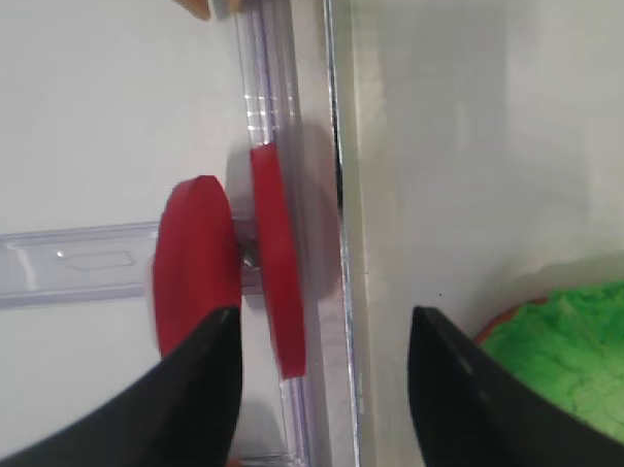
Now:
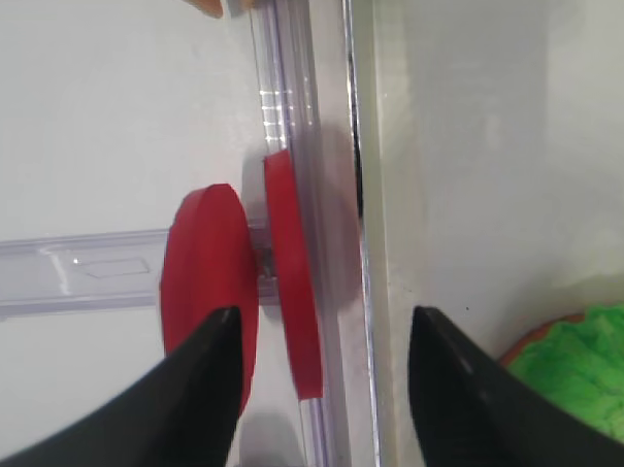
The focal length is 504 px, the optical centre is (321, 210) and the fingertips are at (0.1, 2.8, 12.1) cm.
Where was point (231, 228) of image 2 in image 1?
[216, 220]
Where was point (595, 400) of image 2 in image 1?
[558, 377]
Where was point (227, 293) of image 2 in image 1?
[213, 284]
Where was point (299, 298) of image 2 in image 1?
[284, 288]
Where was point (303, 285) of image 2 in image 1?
[289, 274]
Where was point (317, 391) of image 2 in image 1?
[300, 378]
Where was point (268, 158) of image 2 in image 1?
[254, 150]
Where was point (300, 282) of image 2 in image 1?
[285, 272]
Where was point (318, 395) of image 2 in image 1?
[299, 381]
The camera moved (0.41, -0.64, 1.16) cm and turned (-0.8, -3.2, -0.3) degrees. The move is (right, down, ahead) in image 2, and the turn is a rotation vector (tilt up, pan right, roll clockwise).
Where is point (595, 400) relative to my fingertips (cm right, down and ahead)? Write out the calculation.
In image 1: (558, 377)
Lens distortion: small
Corrected for the turn = (558, 377) rotated by (0.8, 3.2, 0.3) degrees = (591, 375)
Parallax in y = 375 − 400 = -25 px
Pixels from centre = 375 − 210 = 165 px
Depth = (focal length × move down − pixels from centre × move ahead) / parallax = (504 × (-0.64) − 165 × 1.16) / (-25) = (-322.56 − 191.4) / (-25) = -513.96 / (-25) = 20.6 cm
Right of the camera = (x − centre x) × depth / focal length = (595 − 321) × 20.6 / 504 = 11.2 cm
Down from the camera = (y − centre y) × depth / focal length = (400 − 210) × 20.6 / 504 = 7.8 cm
Offset = (right, down, depth) − fingertips = (11.2, 7.8, 20.6) − (0.1, 2.8, 12.1) = (11.1, 5.0, 8.5) cm
Would closing now pinch that exact spot? no
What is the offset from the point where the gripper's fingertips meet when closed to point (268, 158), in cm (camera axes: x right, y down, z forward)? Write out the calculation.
In image 1: (254, 150)
Lens distortion: small
Corrected for the turn = (254, 150) rotated by (0.8, 3.2, 0.3) degrees = (283, 143)
Parallax in x = 283 − 268 = 15 px
Pixels from centre = 283 − 321 = -38 px
Depth = (focal length × move right − pixels from centre × move ahead) / parallax = (504 × 0.41 − (-38) × 1.16) / 15 = (206.64 − (-44.08)) / 15 = 250.72 / 15 = 16.7 cm
Right of the camera = (x − centre x) × depth / focal length = (268 − 321) × 16.7 / 504 = -1.8 cm
Down from the camera = (y − centre y) × depth / focal length = (158 − 210) × 16.7 / 504 = -1.7 cm
Offset = (right, down, depth) − fingertips = (-1.8, -1.7, 16.7) − (0.1, 2.8, 12.1) = (-1.9, -4.5, 4.6) cm
Would closing now pinch that exact spot? no
